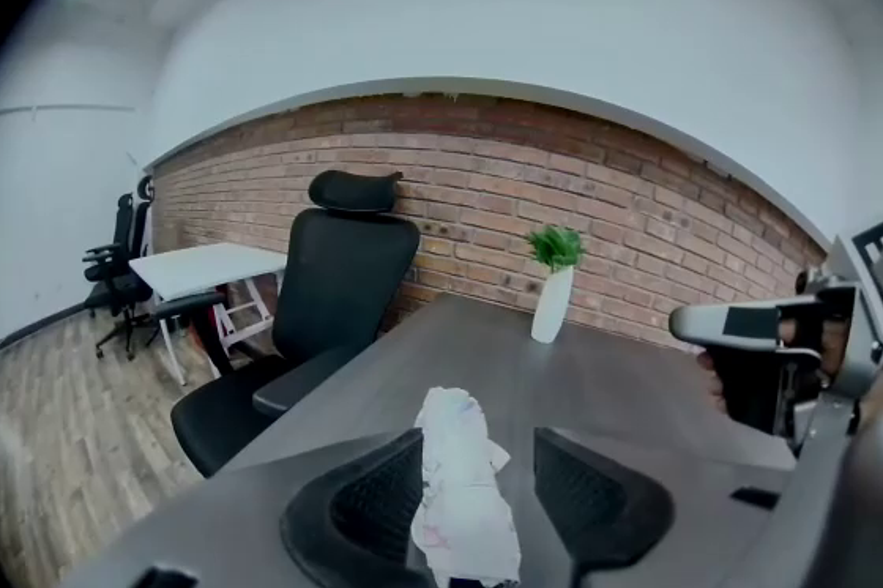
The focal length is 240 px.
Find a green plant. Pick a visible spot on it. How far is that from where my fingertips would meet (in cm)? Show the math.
Where the fingertips would meet: pixel (495, 423), depth: about 11.0 cm
Green plant: pixel (558, 248), depth: about 51.2 cm
Ahead = object depth - fingertip depth = 51.2 - 11.0 = 40.2 cm
Right of the fingertips: about 17.2 cm
Down from the fingertips: about -20.2 cm
Distance = sqrt(ahead^2 + right^2 + down^2) = sqrt(40.2^2 + 17.2^2 + (-20.2)^2) = 48.2 cm
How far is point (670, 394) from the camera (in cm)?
46.2
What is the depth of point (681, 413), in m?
0.398
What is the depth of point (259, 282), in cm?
79.8
